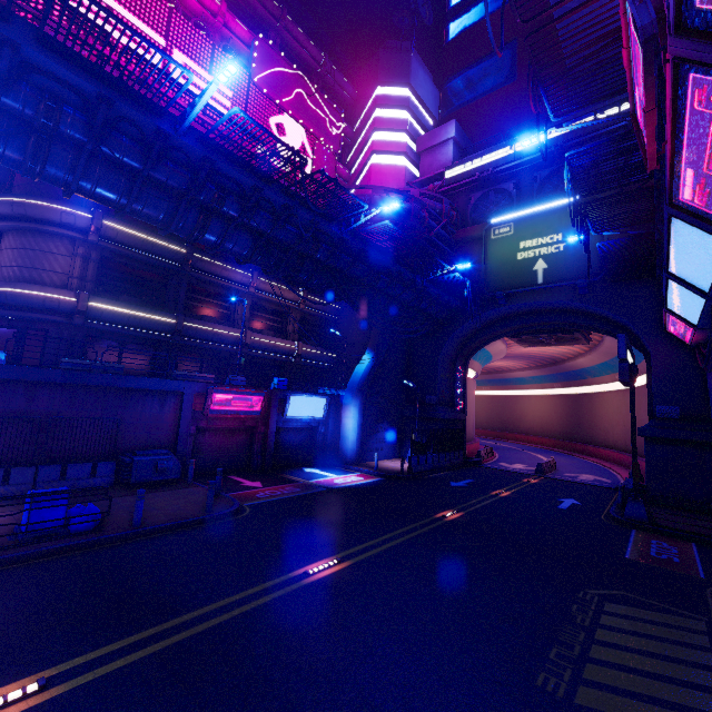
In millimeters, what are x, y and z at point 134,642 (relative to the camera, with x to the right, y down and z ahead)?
(-3806, 4913, 6105)

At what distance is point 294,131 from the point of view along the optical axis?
29.7 meters

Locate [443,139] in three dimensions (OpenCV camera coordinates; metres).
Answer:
(8.22, -20.36, 33.50)

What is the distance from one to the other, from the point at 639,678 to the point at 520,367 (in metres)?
53.1

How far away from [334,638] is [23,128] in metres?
15.0

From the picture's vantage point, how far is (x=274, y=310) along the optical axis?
30.0 metres

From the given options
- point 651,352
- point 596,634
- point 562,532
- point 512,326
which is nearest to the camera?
point 596,634

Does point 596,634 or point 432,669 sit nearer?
point 432,669

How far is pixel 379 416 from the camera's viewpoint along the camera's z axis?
27.3m

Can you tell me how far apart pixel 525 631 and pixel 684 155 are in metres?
9.85

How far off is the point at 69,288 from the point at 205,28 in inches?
833

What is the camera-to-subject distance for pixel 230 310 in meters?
26.8

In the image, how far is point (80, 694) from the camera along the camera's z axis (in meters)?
5.00

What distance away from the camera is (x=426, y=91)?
38469 millimetres

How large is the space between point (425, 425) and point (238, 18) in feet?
117

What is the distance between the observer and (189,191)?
12.8 meters

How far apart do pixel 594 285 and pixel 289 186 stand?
19.7m

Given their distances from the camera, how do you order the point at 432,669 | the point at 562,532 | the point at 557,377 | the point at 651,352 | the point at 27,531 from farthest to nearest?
the point at 557,377, the point at 651,352, the point at 562,532, the point at 27,531, the point at 432,669

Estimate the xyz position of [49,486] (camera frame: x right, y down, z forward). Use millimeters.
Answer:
(-11582, 4940, 13453)

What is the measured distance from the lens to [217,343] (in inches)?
991

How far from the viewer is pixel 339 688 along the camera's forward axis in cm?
543

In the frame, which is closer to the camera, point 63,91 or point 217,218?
point 63,91
